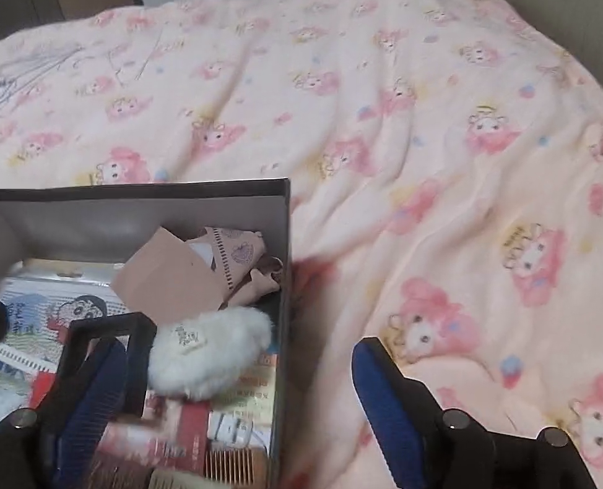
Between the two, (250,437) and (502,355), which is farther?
(502,355)

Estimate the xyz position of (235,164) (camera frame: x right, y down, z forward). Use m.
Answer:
(-0.076, -0.095, 0.438)

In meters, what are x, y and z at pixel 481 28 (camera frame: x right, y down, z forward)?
(0.363, -0.403, 0.587)

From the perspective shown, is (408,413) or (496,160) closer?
(408,413)

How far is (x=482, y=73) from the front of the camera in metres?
0.492

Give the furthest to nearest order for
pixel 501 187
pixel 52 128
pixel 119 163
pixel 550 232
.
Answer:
1. pixel 52 128
2. pixel 119 163
3. pixel 501 187
4. pixel 550 232

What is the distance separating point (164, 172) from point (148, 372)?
0.921 ft

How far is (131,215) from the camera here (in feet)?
0.971

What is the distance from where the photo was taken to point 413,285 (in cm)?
31.7

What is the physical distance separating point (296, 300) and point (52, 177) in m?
0.373

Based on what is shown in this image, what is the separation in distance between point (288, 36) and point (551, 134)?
1.755 ft

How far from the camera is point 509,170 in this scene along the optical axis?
37.0cm

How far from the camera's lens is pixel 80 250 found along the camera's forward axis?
1.080ft

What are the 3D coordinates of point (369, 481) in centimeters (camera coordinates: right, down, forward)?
(5.4, 16.3, 22.6)

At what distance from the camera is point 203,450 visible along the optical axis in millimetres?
208

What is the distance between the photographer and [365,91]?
53.8 centimetres

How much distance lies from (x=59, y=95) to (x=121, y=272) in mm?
543

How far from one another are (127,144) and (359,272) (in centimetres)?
35.4

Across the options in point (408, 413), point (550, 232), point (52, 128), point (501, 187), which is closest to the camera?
point (408, 413)

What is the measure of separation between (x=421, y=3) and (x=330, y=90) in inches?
15.12

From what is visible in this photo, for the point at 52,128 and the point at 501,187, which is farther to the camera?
the point at 52,128

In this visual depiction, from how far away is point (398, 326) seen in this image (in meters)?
0.301

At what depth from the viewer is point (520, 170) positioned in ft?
1.196
